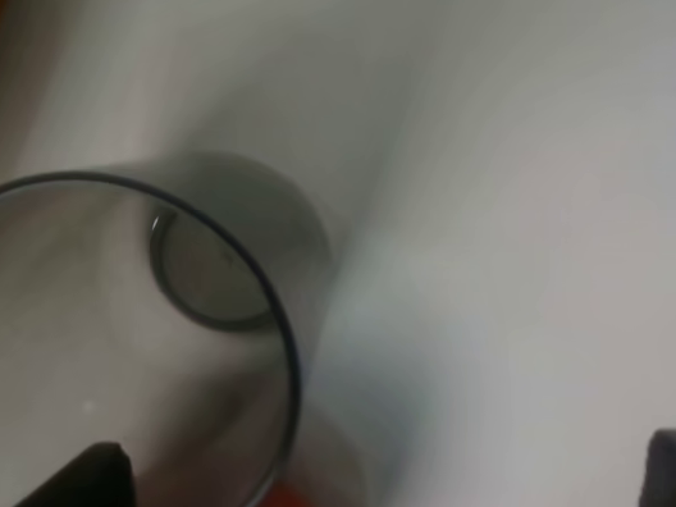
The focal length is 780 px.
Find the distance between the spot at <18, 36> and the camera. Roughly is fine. 23 cm
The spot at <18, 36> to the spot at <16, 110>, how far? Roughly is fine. 2 cm
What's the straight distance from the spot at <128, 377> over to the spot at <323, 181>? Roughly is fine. 8 cm
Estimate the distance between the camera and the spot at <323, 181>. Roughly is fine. 22 cm
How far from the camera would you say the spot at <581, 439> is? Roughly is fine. 23 cm
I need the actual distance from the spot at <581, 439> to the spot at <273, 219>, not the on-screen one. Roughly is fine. 11 cm
